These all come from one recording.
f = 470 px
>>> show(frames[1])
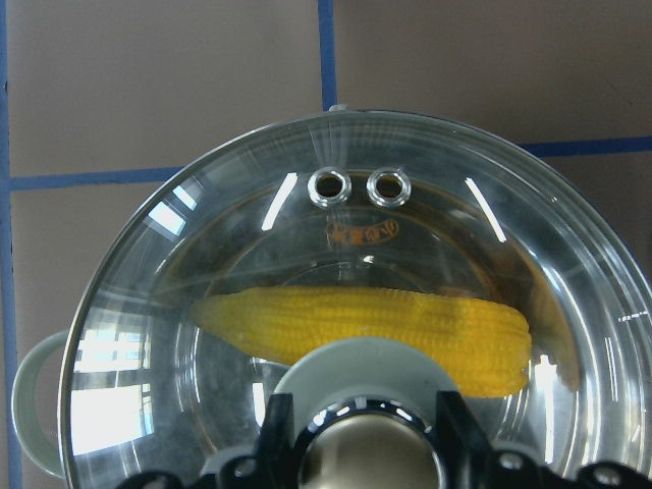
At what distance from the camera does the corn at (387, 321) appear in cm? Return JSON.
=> {"answer_cm": 23.5}
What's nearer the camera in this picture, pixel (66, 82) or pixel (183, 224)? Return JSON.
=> {"answer": "pixel (183, 224)"}
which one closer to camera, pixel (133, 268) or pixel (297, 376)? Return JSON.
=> {"answer": "pixel (297, 376)"}
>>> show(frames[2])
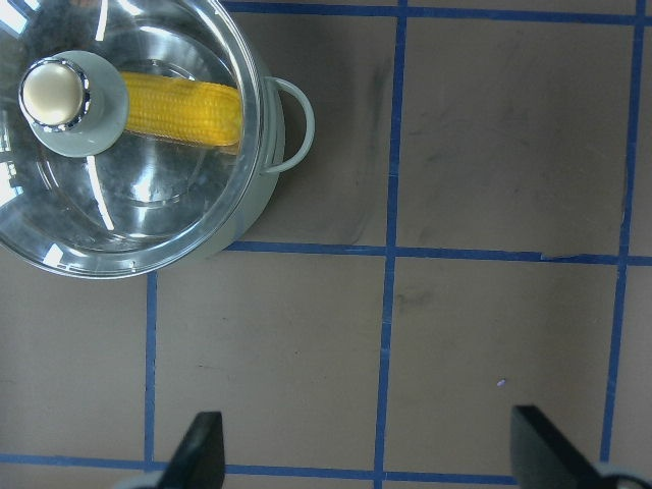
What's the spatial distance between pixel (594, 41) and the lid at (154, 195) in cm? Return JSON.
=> {"answer_cm": 45.0}
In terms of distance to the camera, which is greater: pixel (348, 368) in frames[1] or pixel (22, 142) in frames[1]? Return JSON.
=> {"answer": "pixel (22, 142) in frames[1]"}
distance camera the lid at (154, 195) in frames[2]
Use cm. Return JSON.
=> {"answer_cm": 43.0}
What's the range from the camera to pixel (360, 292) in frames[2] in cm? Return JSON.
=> {"answer_cm": 48.4}
